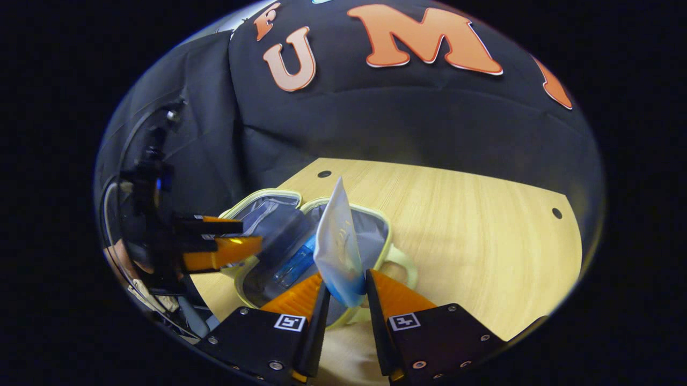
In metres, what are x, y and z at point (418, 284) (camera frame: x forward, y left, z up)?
(0.247, -0.125, -0.170)

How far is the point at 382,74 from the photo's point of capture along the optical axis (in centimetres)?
34.9

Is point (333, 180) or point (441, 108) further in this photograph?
point (333, 180)

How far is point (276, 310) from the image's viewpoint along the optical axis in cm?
7.5

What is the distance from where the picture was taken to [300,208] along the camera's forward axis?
373 mm

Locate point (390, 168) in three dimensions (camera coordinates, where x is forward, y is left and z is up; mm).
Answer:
(584, -155, 121)

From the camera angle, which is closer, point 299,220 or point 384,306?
point 384,306

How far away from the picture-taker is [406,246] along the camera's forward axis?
0.321m

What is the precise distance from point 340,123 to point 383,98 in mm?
190

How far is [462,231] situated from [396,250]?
177 mm

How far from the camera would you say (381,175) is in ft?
1.847

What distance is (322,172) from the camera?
0.662 meters

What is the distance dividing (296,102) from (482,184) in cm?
73.6

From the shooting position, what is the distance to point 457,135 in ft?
1.258

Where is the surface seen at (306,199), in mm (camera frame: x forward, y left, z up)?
(533, 127, -4)

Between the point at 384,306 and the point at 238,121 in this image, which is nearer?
the point at 384,306

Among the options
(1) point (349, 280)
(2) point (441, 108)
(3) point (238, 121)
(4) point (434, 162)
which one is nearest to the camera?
(1) point (349, 280)

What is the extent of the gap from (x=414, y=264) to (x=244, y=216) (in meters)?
0.469

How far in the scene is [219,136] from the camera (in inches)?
25.19

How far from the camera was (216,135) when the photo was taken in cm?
61.7

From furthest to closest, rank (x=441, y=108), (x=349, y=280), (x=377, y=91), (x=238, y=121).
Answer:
(x=238, y=121), (x=377, y=91), (x=441, y=108), (x=349, y=280)

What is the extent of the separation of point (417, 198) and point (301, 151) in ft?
1.855

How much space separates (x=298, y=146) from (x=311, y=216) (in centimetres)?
49.9
